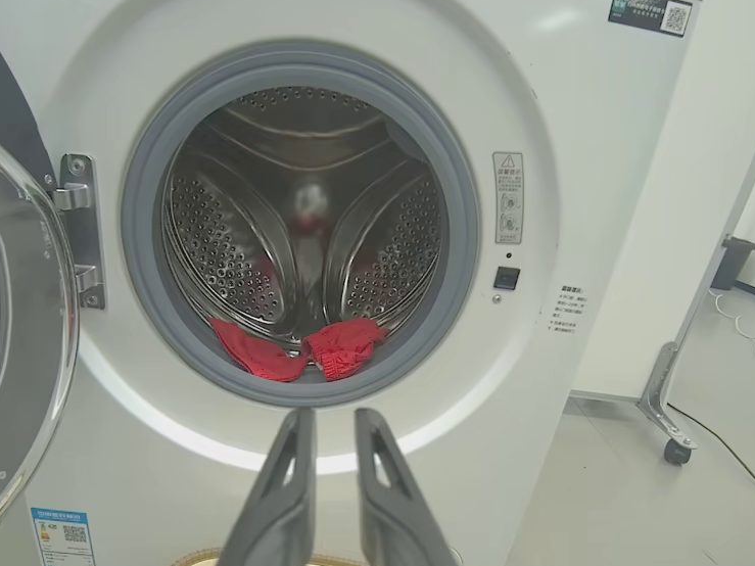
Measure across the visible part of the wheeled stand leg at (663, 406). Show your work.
True size: about 22.2 cm
Endpoints: (655, 362), (674, 464)
Apparent size = sqrt((674 - 655)^2 + (464 - 362)^2) = 104 px
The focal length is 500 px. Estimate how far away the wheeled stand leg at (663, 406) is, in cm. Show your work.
Distance from the camera = focal length * true size / apparent size = 500 * 22.2 / 104 = 106.7 cm
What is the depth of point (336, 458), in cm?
51.0
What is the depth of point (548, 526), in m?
0.800
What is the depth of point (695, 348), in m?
1.637
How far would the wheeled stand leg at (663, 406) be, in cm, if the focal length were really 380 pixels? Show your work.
Distance from the camera = focal length * true size / apparent size = 380 * 22.2 / 104 = 81.1 cm
